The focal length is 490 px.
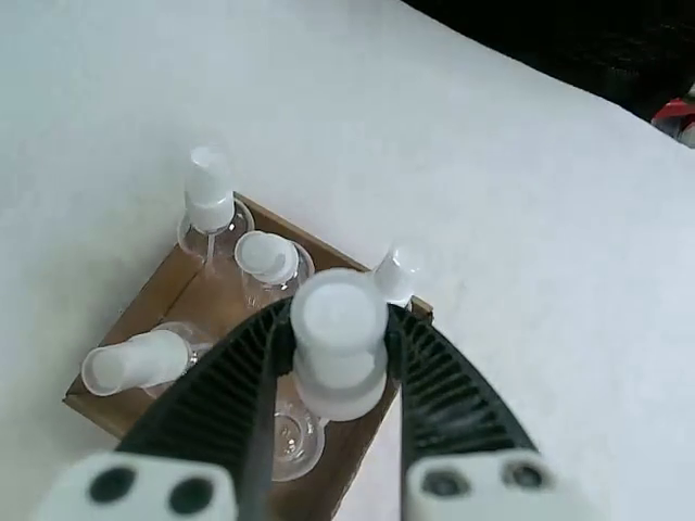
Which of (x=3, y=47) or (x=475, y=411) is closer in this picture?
(x=475, y=411)

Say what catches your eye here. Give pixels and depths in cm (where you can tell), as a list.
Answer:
- cardboard box [128,315]: 31.4 cm
- open bottle [291,435]

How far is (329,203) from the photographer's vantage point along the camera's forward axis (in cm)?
38.2

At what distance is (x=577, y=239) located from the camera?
396 millimetres

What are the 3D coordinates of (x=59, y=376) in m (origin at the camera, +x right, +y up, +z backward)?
(-0.191, -0.073, -0.313)

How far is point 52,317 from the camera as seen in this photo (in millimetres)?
325

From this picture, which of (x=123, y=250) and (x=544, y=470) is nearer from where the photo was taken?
(x=544, y=470)

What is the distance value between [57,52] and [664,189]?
526 millimetres

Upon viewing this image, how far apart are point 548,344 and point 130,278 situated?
30.3 centimetres

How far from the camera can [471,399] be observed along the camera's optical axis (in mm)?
98

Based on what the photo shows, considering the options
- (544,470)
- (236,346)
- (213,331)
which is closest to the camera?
(544,470)

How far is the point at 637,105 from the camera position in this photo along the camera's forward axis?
537 mm

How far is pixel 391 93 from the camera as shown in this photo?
0.43 m

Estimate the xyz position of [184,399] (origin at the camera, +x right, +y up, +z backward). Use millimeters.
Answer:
(-34, -27, -97)

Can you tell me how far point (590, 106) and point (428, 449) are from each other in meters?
0.45

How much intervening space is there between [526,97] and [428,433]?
422 millimetres

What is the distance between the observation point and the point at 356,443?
1.014 ft

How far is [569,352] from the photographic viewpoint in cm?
36.0
